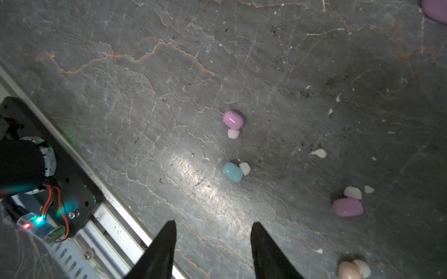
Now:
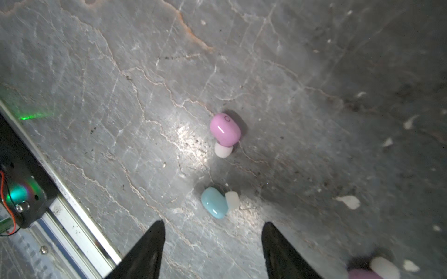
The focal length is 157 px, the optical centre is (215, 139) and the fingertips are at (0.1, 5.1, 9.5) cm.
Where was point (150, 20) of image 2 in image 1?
[178, 64]
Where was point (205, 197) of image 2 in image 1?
[225, 168]
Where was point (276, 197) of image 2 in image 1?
[273, 161]
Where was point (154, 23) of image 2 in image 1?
[180, 65]
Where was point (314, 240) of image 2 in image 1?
[305, 186]
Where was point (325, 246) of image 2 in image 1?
[313, 189]
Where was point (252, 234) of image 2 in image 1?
[263, 194]
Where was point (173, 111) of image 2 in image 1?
[196, 116]
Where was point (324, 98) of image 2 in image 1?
[288, 92]
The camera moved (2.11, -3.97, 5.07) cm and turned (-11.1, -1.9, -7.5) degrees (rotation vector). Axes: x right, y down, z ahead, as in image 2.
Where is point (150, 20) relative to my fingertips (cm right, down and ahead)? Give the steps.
Match in image 1: (178, 64)
Lens distortion: small
Without the rotation = (178, 64) rotated by (11.1, 1.9, 7.5) degrees = (193, 18)
Shift in x = 193 - 150 = 43 px
Pixels from centre = 193 - 215 = -22 px
Depth = (focal length * move right - pixels from centre * move ahead) / shift = (157 * 2.11 - (-22) * 5.07) / 43 = (331.27 - (-111.54)) / 43 = 442.81 / 43 = 10.3 cm
Right of the camera: about -4.3 cm
Down from the camera: about -7.4 cm
Offset = (right, down, depth) - fingertips = (-4.3, -7.4, 10.3) - (0.1, 5.1, 9.5) = (-4.4, -12.5, 0.8) cm
If I closed now, would that point be between the fingertips? no
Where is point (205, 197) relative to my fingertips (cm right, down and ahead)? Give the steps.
Match in image 1: (225, 168)
Lens distortion: small
Without the rotation = (225, 168) rotated by (11.1, 1.9, 7.5) degrees = (228, 139)
Shift in y = 139 - 197 = -58 px
Pixels from centre = 139 - 139 = 0 px
Depth = (focal length * move down - pixels from centre * move ahead) / shift = (157 * (-3.97) - 0 * 5.07) / (-58) = (-623.29 - 0) / (-58) = -623.29 / (-58) = 10.7 cm
Right of the camera: about -0.7 cm
Down from the camera: about 3.7 cm
Offset = (right, down, depth) - fingertips = (-0.7, 3.7, 10.7) - (0.1, 5.1, 9.5) = (-0.8, -1.4, 1.2) cm
If I closed now, would that point be between the fingertips? no
